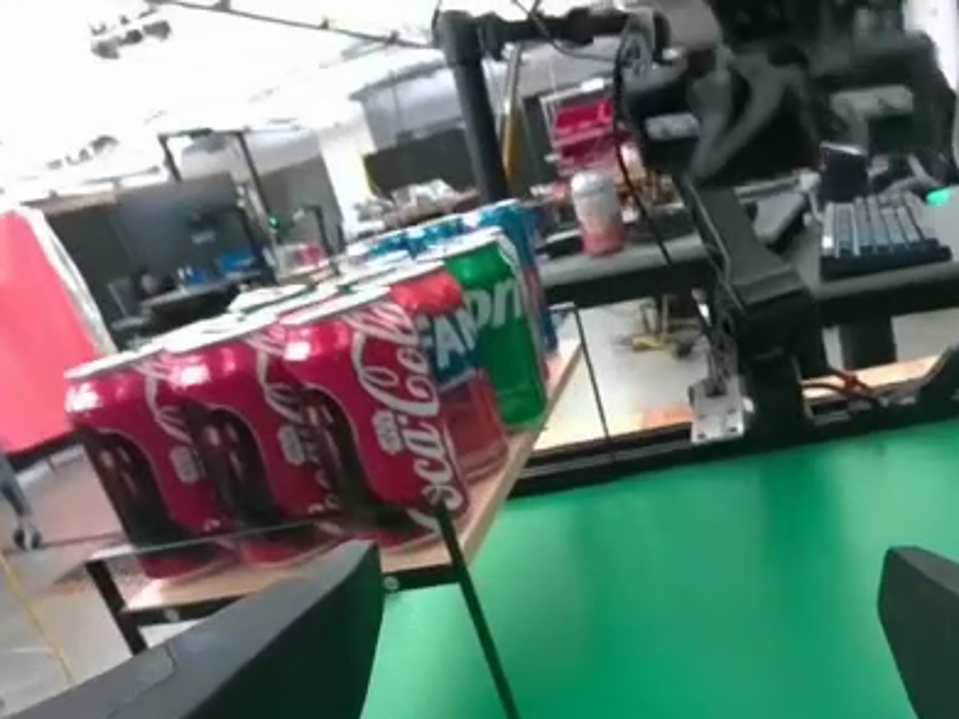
To push the red Coca-Cola can at <121, 403> out of the shot without it ever being centred, should the camera turn right or left?
A. left
B. right
B. right
To slide the red Coca-Cola can at <121, 403> to the nearest side edge of the photo, which way should it move, right or left?
A. right
B. left
B. left
